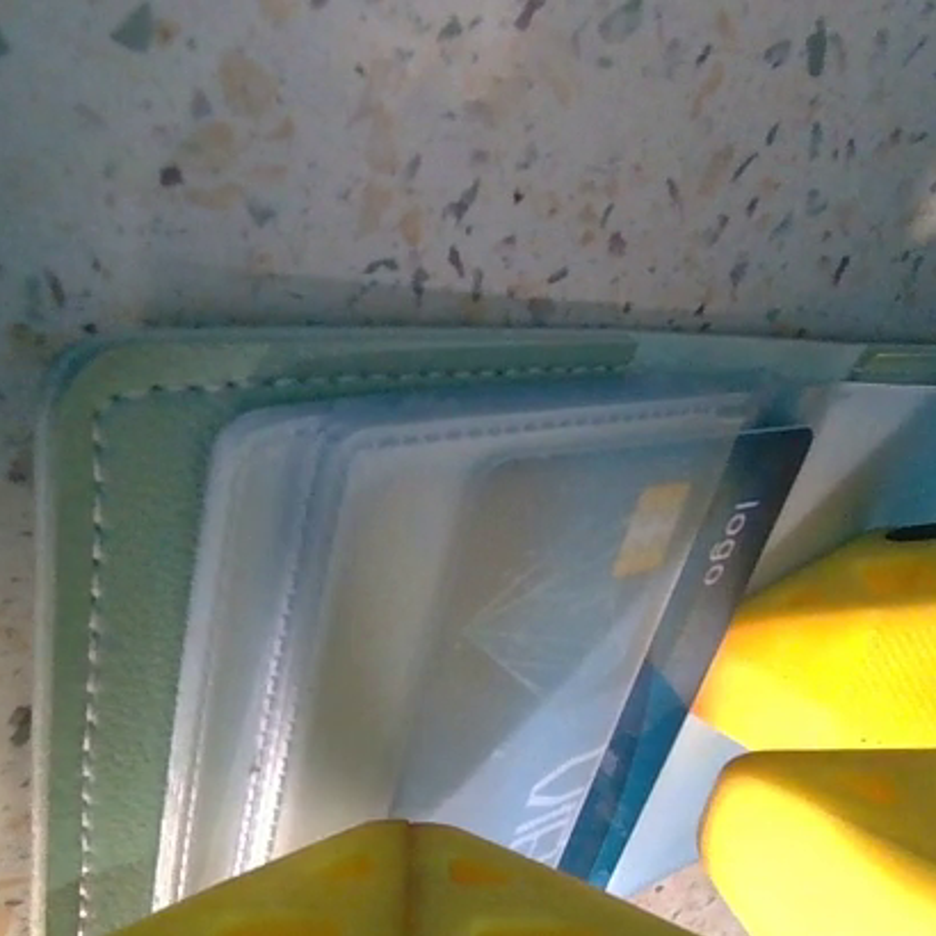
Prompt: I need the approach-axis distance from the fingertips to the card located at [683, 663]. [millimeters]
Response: 34 millimeters

